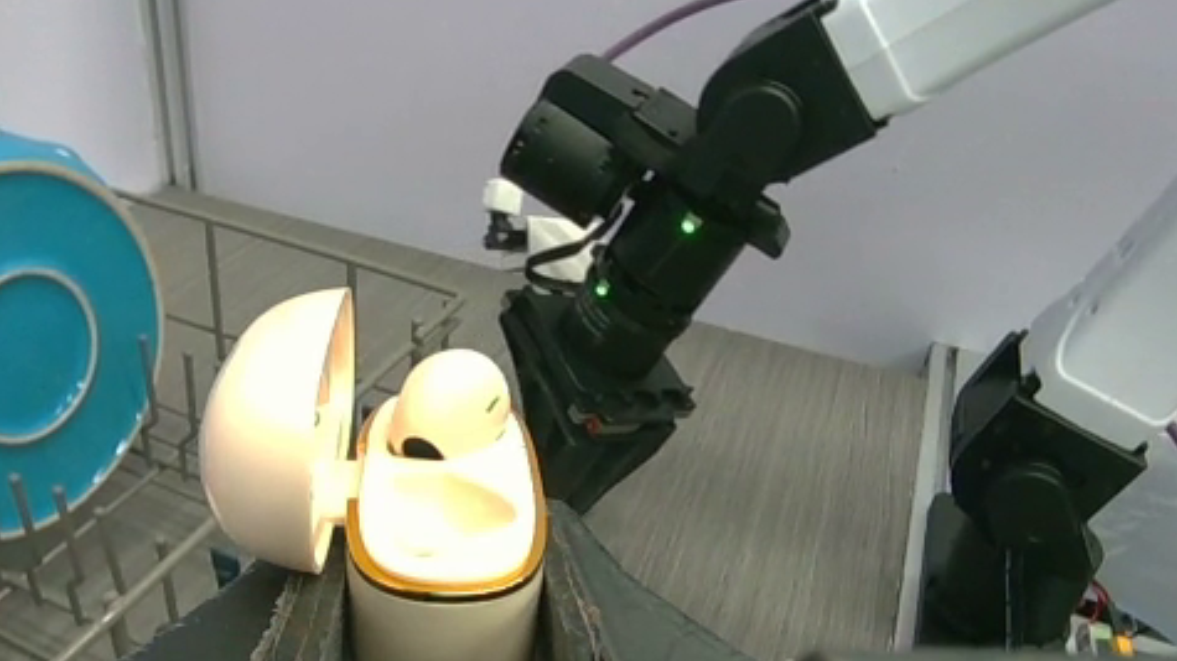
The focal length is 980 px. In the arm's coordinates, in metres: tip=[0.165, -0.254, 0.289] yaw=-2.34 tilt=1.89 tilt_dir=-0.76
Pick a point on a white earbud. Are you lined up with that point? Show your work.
White earbud: pixel (454, 404)
Where the gripper would land if lowered straight down: (443, 518)
Error right in the image ≈ 0.001 m
Error up in the image ≈ -0.012 m (measured parallel to the ground, though from here the point appears above the landing spot)
Image right, in the arm's axes = (cos(yaw), sin(yaw)) = (cos(-2.34), sin(-2.34)) = (-0.696, -0.718)
Image up, in the arm's axes = (-sin(yaw), cos(yaw)) = (0.718, -0.696)
Move = error right × image right + error up × image up = 0.001 × (-0.696, -0.718) + (-0.012) × (0.718, -0.696) = (-0.009, 0.008) m
Target = tip + move = (0.165, -0.254) + (-0.009, 0.008) = (0.156, -0.246) m
Distance to move = √((-0.009)² + 0.008²) = 0.012 m
Lined up (within 0.02 m)? 0.012 < 0.02, so yes
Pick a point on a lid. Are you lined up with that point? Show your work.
Lid: pixel (278, 412)
Where the gripper would land if lowered straight down: (443, 518)
Error right in the image ≈ -0.018 m
Error up in the image ≈ -0.035 m (measured parallel to the ground, though from here the point appears above the landing spot)
Image right, in the arm's axes = (cos(yaw), sin(yaw)) = (cos(-2.34), sin(-2.34)) = (-0.696, -0.718)
Image up, in the arm's axes = (-sin(yaw), cos(yaw)) = (0.718, -0.696)
Move = error right × image right + error up × image up = -0.018 × (-0.696, -0.718) + (-0.035) × (0.718, -0.696) = (-0.013, 0.037) m
Target = tip + move = (0.165, -0.254) + (-0.013, 0.037) = (0.152, -0.217) m
Distance to move = √((-0.013)² + 0.037²) = 0.039 m
Lined up (within 0.02 m)? 0.039 ≥ 0.02, so no
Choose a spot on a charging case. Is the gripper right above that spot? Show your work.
Charging case: pixel (444, 548)
Where the gripper would land if lowered straight down: (443, 518)
Error right in the image ≈ -0.001 m
Error up in the image ≈ -0.037 m
Image right, in the arm's axes = (cos(yaw), sin(yaw)) = (cos(-2.34), sin(-2.34)) = (-0.696, -0.718)
Image up, in the arm's axes = (-sin(yaw), cos(yaw)) = (0.718, -0.696)
Move = error right × image right + error up × image up = -0.001 × (-0.696, -0.718) + (-0.037) × (0.718, -0.696) = (-0.026, 0.026) m
Target = tip + move = (0.165, -0.254) + (-0.026, 0.026) = (0.139, -0.228) m
Distance to move = √((-0.026)² + 0.026²) = 0.037 m
Lined up (within 0.02 m)? 0.037 ≥ 0.02, so no
